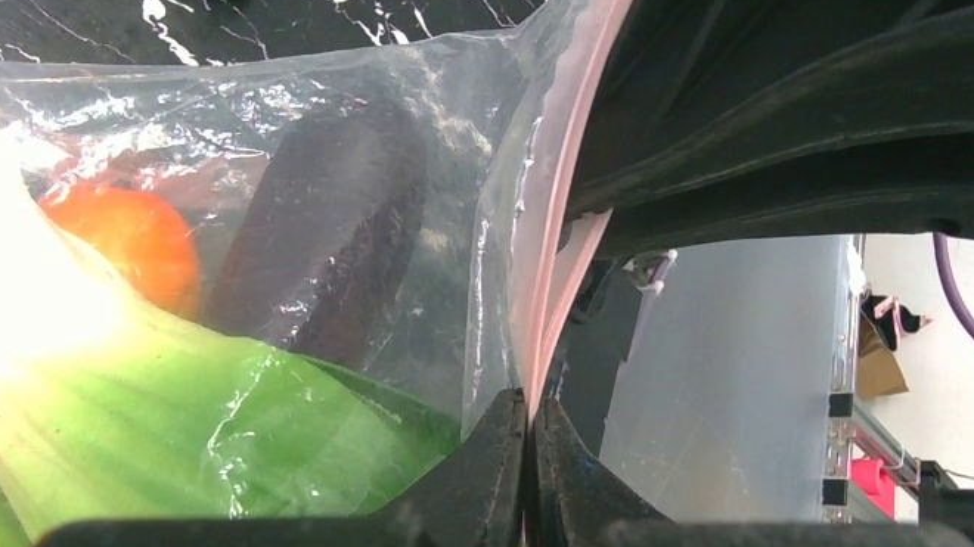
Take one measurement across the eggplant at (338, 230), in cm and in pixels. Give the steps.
Actual span ~ 8.8 cm
Edge pixels: (254, 193), (409, 262)
Span in the image = sqrt((409 - 254)**2 + (262 - 193)**2) = 170 px
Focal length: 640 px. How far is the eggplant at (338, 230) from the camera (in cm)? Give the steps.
Distance = focal length * actual span / span in the image = 640 * 8.8 / 170 = 33.1 cm
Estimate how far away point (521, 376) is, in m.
0.136
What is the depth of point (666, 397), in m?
0.527
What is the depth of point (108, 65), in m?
0.268
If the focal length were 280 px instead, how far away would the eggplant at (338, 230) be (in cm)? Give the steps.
Distance = focal length * actual span / span in the image = 280 * 8.8 / 170 = 14.5 cm
